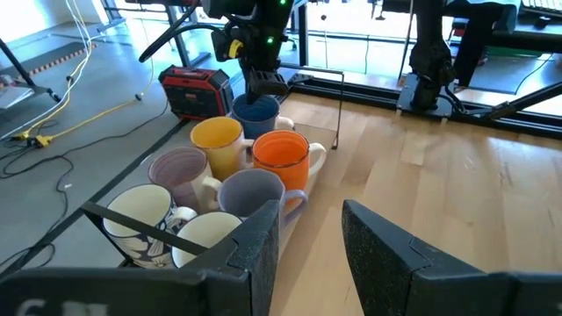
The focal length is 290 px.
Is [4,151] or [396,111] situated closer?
[396,111]

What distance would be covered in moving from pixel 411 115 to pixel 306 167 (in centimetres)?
43.9

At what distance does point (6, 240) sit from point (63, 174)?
0.506 m

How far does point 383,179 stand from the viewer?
567mm

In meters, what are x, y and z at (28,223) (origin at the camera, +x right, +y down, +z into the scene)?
(-1.474, 0.361, 1.624)

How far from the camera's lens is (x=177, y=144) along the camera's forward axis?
2076 mm

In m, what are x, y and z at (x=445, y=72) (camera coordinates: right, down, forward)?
(0.363, -0.199, 0.632)

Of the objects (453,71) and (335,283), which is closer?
(335,283)

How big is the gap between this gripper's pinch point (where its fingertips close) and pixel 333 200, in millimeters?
439

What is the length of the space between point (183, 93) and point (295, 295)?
201.4 centimetres

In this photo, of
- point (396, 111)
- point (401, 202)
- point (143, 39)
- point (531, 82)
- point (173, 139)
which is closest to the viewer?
point (401, 202)

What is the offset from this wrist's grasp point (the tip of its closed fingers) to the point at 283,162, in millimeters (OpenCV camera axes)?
(-11, -16, 341)

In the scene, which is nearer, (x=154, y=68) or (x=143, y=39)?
(x=154, y=68)

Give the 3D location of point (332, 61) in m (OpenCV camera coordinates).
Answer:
(0.457, -0.940, 2.665)

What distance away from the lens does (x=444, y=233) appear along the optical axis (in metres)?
0.470

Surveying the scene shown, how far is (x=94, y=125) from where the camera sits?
7.653ft

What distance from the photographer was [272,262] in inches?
3.41

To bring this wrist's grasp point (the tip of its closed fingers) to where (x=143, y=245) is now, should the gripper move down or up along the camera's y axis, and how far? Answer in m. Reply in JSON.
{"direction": "down", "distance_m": 0.074}

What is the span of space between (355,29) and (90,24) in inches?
147.59

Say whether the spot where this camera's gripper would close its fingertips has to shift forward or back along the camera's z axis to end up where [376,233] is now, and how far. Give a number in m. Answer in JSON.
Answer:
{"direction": "back", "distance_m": 0.033}

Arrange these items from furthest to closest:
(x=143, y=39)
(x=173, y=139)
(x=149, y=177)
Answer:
(x=143, y=39), (x=173, y=139), (x=149, y=177)

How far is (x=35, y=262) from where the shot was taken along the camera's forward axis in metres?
1.418

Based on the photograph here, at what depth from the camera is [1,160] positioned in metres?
2.068

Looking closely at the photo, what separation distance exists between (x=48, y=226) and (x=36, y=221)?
10.8cm

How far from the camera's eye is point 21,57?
333.6 centimetres

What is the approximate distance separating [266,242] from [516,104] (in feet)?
2.502

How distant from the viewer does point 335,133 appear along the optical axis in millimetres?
612
